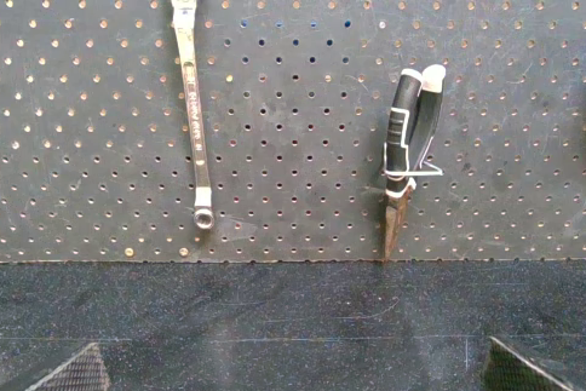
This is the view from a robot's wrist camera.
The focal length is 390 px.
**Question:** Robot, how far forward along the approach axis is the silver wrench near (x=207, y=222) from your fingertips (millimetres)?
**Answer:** 241

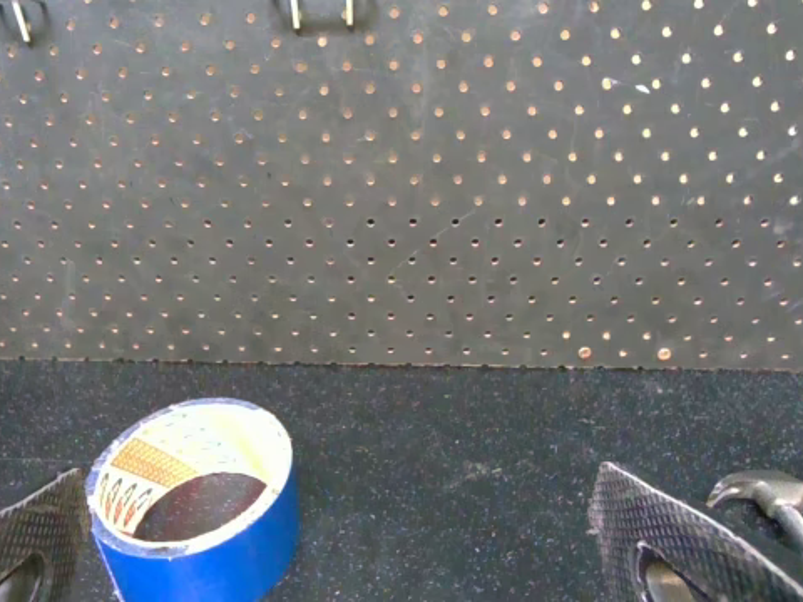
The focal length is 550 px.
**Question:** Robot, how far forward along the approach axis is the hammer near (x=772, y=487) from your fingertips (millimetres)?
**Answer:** 122

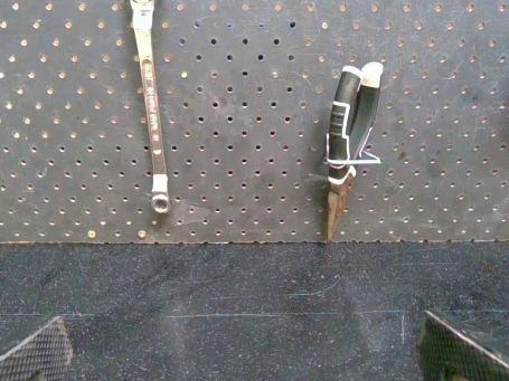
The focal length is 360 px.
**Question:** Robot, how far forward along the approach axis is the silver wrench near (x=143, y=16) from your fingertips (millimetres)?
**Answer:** 230

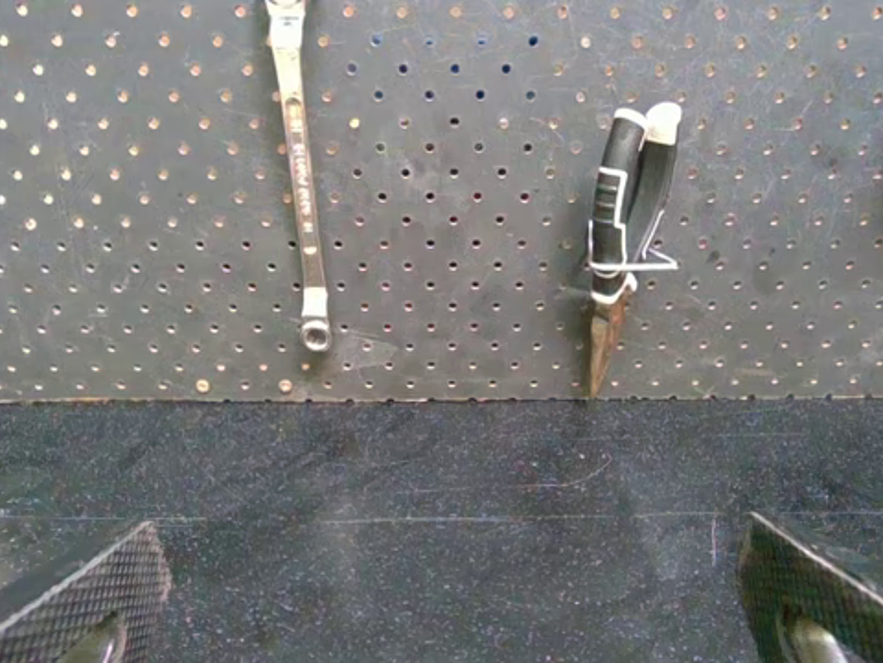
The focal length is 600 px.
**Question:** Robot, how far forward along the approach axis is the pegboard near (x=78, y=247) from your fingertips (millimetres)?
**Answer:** 238

